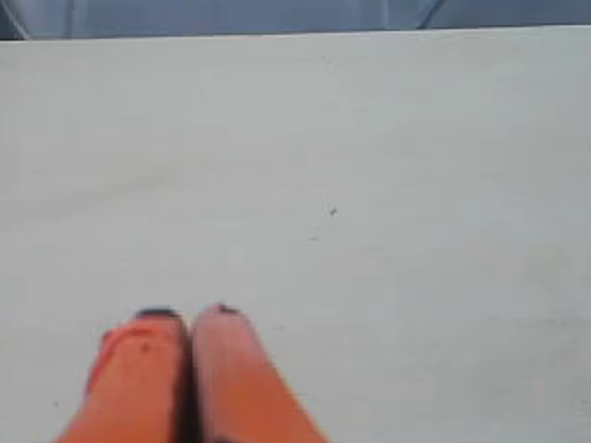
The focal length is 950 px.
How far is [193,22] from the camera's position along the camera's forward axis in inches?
30.09

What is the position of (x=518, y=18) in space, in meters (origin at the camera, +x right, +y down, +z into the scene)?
(0.180, -0.166, 0.796)

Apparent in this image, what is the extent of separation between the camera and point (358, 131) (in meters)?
0.56

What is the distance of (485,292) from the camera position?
1.465ft

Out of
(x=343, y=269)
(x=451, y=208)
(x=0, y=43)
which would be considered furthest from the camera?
(x=0, y=43)

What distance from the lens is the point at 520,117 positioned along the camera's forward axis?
0.59 m

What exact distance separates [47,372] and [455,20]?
51.5cm

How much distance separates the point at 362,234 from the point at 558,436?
0.457ft

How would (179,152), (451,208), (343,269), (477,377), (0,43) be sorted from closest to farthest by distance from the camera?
(477,377), (343,269), (451,208), (179,152), (0,43)

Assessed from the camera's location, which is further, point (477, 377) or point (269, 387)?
point (477, 377)

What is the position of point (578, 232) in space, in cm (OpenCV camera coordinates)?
(13.5, 0.4, 48.8)

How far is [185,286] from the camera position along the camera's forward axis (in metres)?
0.44

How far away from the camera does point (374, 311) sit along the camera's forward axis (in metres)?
0.43

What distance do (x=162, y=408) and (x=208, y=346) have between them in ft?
0.05

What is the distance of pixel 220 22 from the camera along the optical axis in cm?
76.9

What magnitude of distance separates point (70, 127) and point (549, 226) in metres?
0.27

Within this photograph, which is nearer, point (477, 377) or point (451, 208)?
point (477, 377)

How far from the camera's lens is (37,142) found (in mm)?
542

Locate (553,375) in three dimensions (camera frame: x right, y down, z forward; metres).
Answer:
(0.100, 0.060, 0.404)

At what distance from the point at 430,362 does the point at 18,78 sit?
345 millimetres

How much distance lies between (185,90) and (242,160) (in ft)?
0.31

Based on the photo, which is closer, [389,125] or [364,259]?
[364,259]

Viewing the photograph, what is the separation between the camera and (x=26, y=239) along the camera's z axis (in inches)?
18.24
